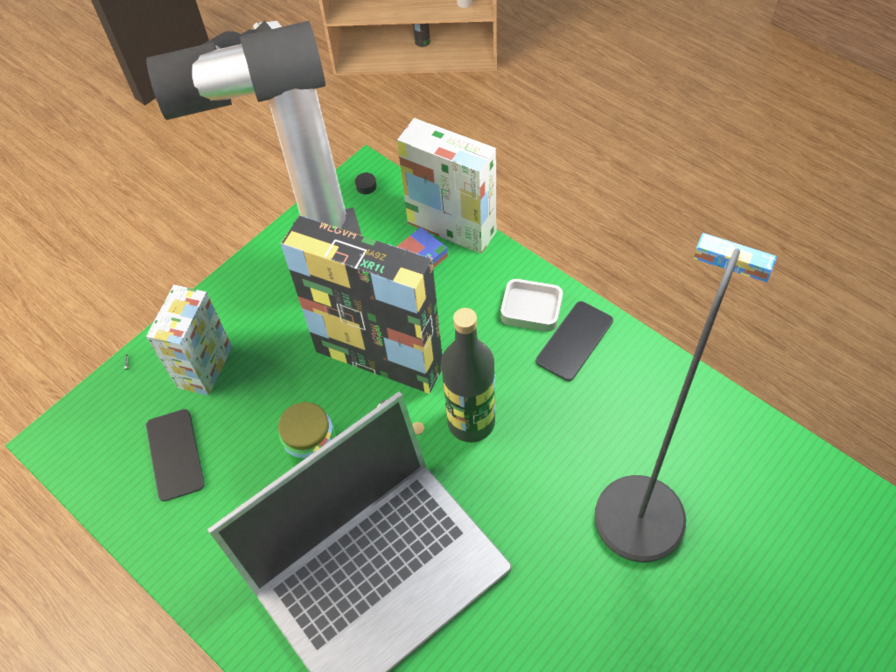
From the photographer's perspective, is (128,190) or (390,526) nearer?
(390,526)

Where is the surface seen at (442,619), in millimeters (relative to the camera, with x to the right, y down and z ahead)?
(-8, 397, 1304)

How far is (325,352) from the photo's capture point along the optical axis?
1544 mm

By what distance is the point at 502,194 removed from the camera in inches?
110.06

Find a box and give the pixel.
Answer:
[190, 339]

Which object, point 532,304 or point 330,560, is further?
point 532,304

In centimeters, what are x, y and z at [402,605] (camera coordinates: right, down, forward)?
(-6.5, 38.2, 131.6)

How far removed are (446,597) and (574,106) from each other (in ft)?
6.665

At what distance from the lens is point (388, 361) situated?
4.834 feet

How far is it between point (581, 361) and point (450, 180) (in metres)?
0.366

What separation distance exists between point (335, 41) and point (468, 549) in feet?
7.225

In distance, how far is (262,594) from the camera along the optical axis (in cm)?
133.5

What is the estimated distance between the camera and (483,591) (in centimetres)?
132.3

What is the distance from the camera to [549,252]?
2673 millimetres

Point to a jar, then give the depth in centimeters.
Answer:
[304, 430], 137.8 centimeters

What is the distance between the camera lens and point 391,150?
114.62 inches

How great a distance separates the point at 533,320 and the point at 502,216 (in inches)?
49.21

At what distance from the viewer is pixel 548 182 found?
9.227 feet

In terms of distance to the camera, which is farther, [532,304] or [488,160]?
[532,304]
